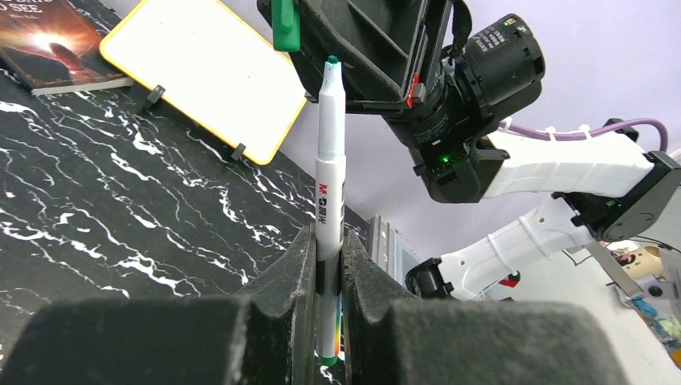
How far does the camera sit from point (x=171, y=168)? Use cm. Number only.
48.4

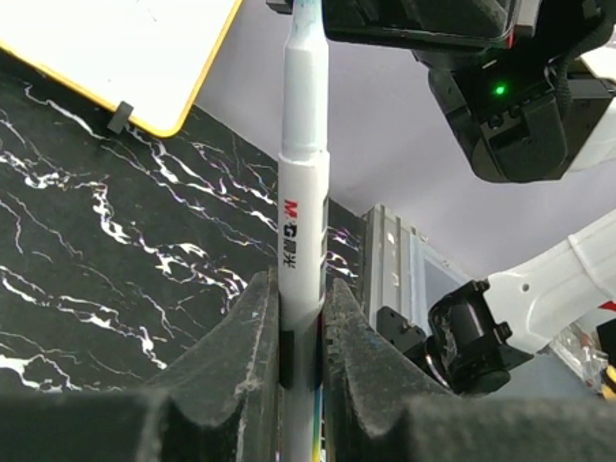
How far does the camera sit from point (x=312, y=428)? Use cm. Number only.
12.7

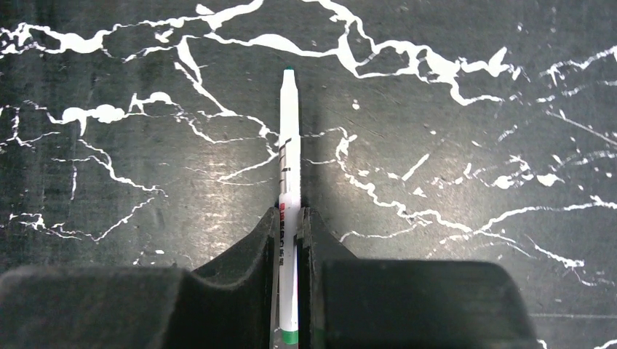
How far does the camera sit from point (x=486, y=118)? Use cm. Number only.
15.0

